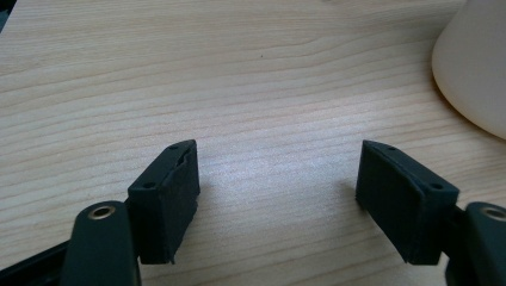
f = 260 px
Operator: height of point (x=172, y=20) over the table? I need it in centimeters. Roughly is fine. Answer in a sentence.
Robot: Its height is 0 centimeters.
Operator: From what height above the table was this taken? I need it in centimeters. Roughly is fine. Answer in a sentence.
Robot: The camera is at 10 centimeters.
